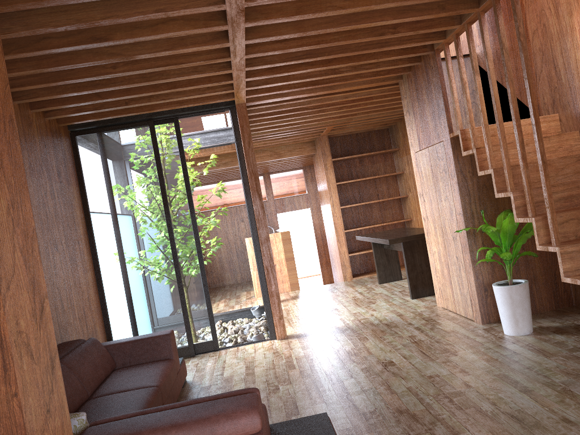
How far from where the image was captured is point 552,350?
3.26m

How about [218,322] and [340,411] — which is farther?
[218,322]

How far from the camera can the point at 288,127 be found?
650 cm

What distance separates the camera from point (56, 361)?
1.50 metres

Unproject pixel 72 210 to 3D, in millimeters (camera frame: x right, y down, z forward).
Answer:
(-1964, -82, 4363)

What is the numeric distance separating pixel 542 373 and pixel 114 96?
3.54 metres

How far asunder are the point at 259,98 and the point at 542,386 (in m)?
3.40

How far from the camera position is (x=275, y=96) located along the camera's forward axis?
4.83 metres

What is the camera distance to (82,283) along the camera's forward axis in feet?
14.1

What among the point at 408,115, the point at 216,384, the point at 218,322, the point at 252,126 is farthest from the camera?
the point at 218,322

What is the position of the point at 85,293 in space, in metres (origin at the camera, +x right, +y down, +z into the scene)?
(-1.84, 0.63, 4.34)

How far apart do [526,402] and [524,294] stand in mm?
1231

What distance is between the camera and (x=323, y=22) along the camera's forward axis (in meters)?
3.22

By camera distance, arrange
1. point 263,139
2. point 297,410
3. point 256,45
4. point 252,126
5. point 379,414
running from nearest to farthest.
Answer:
point 379,414 → point 297,410 → point 256,45 → point 252,126 → point 263,139

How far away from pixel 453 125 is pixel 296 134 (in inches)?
104

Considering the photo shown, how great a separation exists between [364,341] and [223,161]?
469 cm

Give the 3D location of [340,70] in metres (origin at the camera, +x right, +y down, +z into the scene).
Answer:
(0.37, -1.30, 4.36)

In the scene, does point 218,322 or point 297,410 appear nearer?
point 297,410

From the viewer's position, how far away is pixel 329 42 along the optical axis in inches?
138

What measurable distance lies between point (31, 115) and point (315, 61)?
2.24 metres

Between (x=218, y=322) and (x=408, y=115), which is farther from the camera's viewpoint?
(x=218, y=322)

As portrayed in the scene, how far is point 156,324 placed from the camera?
4.74m

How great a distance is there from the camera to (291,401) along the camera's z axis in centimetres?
317
